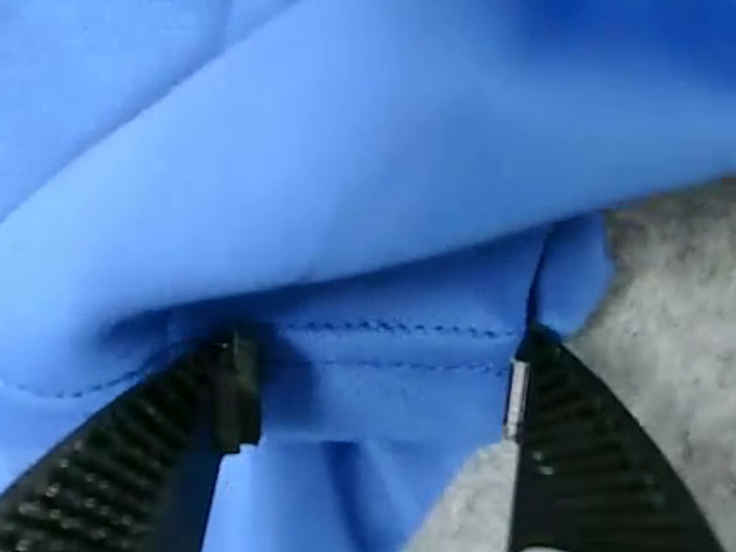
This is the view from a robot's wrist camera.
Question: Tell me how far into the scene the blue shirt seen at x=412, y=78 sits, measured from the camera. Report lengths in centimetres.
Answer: About 10.6 cm.

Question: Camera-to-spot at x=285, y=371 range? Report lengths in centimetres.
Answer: The spot at x=285, y=371 sits about 12.6 cm away.

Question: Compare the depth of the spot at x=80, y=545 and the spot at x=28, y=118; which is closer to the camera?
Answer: Should be the spot at x=80, y=545.

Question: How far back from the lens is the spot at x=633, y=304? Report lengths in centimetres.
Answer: Maybe 13.3 cm.

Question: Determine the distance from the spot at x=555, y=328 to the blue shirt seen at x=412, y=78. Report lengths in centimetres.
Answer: Looks like 4.9 cm.

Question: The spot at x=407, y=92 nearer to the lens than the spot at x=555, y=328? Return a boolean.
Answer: True

